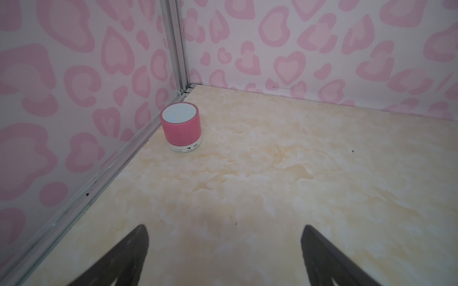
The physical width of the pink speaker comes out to two inches.
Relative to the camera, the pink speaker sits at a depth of ten inches.
